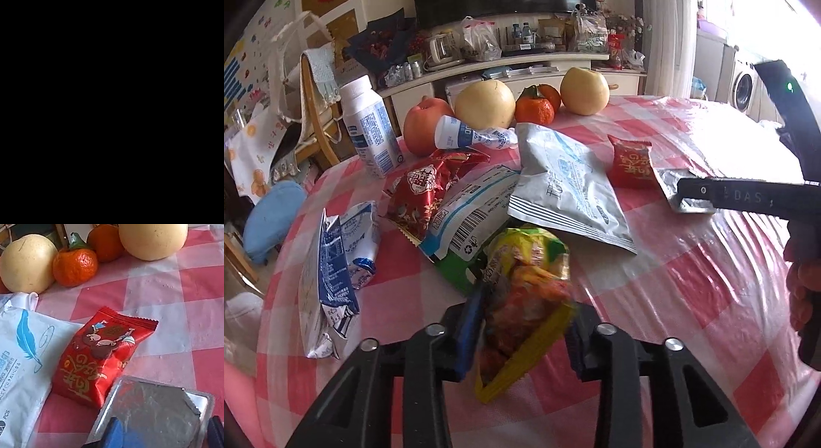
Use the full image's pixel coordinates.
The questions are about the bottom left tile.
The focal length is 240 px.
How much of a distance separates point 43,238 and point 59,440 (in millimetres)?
234

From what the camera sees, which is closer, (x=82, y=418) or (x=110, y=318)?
(x=82, y=418)

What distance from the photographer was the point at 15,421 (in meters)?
0.154

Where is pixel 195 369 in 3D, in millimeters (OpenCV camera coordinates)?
(55, 22, 148)

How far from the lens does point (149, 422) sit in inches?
4.52

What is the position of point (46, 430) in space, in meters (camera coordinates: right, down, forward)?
(-0.049, 0.064, 0.153)

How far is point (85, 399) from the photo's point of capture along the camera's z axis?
0.484 ft

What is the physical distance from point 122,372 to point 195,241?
0.701 ft

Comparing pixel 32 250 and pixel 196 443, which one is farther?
pixel 32 250

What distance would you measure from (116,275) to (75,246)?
0.198ft

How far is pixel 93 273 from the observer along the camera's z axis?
0.901 feet

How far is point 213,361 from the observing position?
14.7cm

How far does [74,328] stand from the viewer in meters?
0.206

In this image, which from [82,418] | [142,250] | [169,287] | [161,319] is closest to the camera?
[82,418]

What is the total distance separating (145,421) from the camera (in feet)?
0.382

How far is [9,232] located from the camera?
1.395 metres

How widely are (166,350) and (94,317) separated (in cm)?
6.2

